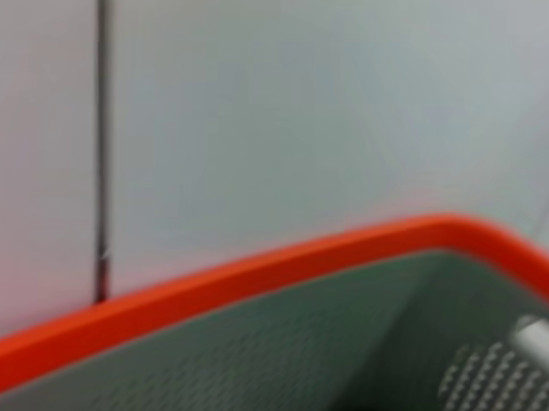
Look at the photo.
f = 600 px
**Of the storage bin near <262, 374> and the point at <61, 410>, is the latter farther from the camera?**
Nope

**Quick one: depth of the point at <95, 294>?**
Approx. 29.7 cm

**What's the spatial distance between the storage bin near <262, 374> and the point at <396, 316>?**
Approx. 11.3 cm

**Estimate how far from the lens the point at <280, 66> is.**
Approx. 28.6 cm

